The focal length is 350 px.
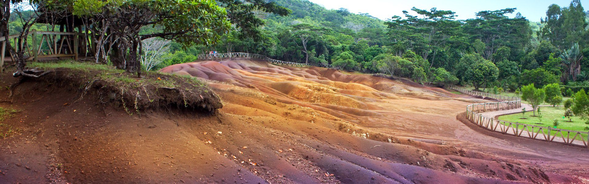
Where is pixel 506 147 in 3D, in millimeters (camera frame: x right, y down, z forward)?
(11138, 2932, 18219)

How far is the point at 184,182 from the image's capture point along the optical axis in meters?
7.41

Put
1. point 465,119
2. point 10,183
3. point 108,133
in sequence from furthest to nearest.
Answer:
point 465,119, point 108,133, point 10,183

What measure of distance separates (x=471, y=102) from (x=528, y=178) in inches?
1123

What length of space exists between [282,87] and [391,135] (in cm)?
1699

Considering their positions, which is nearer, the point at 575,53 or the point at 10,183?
the point at 10,183

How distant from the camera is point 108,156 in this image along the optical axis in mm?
7398

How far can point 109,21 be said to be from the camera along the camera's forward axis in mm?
11844

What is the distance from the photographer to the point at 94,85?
29.1ft

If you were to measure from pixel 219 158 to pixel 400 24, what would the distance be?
2669 inches

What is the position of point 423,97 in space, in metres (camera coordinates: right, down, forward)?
(16.08, 0.67, 43.12)

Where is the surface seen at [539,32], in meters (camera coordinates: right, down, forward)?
(53.56, -13.10, 75.56)

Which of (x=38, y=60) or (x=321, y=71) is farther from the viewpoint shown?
(x=321, y=71)

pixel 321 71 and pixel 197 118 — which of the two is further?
pixel 321 71

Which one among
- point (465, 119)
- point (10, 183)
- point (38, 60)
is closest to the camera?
point (10, 183)

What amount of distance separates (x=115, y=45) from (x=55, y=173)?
38.3 ft

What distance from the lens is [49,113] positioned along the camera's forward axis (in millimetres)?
8633

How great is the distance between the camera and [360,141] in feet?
45.0

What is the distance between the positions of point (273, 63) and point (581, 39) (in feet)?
191

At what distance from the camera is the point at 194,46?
5662 centimetres

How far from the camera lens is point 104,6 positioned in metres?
10.6

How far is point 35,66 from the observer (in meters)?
10.4

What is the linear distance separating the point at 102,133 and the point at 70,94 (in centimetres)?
221
